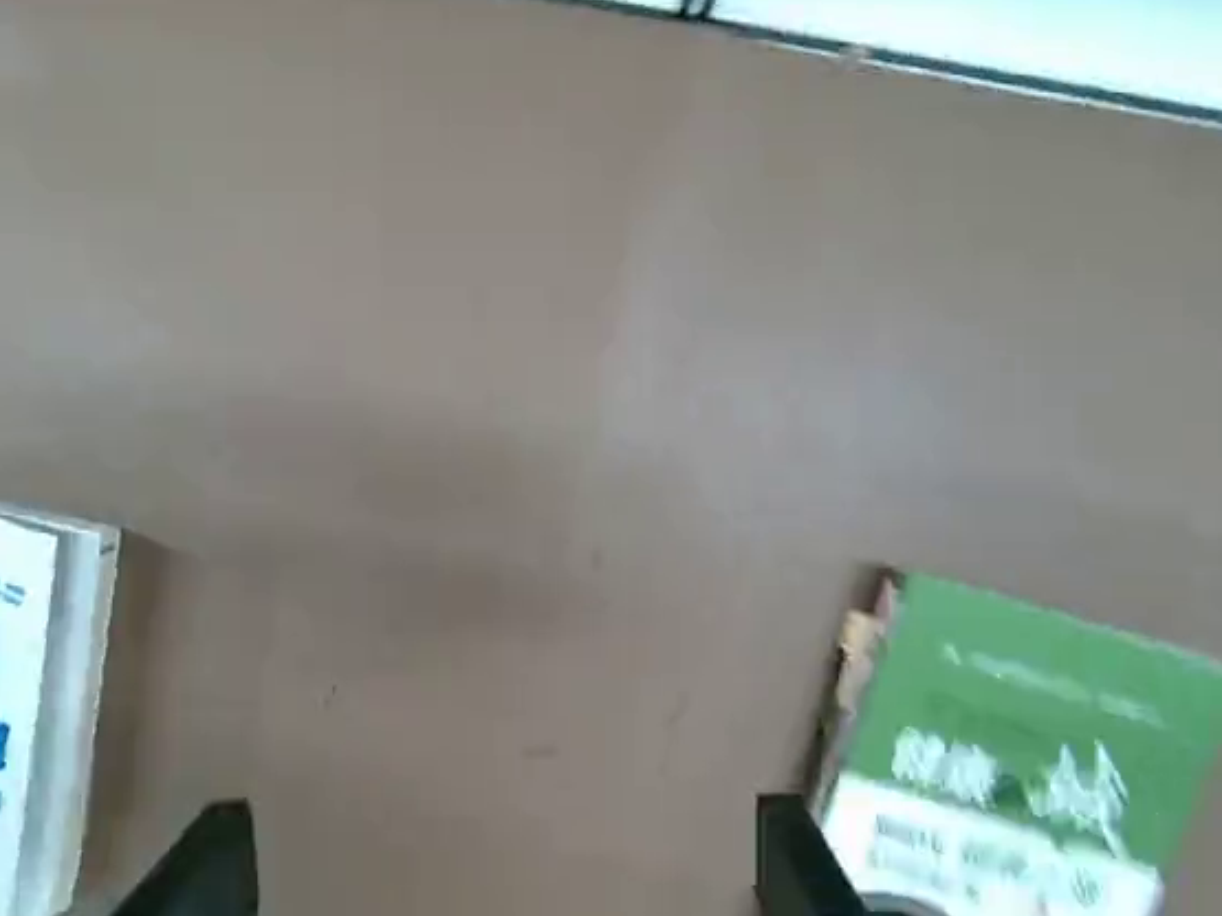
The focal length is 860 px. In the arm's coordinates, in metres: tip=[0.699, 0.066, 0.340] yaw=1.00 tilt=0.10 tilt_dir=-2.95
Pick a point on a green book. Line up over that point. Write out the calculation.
Green book: pixel (1029, 749)
Spot straight below the gripper: (588, 573)
Error right in the picture ~ 0.232 m
Error up in the picture ~ -0.089 m
Picture right, in the arm's axes = (cos(yaw), sin(yaw)) = (cos(1.00), sin(1.00)) = (0.540, 0.841)
Picture up, in the arm's axes = (-sin(yaw), cos(yaw)) = (-0.841, 0.540)
Move = error right * picture right + error up * picture up = 0.232 * (0.540, 0.841) + (-0.089) * (-0.841, 0.540) = (0.200, 0.147) m
New position = tip + move = (0.699, 0.066) + (0.200, 0.147) = (0.899, 0.213) m
Length of the move = sqrt(0.200**2 + 0.147**2) = 0.248 m
Lined up to begin with (within 0.02 m)? 0.248 >= 0.02, so no
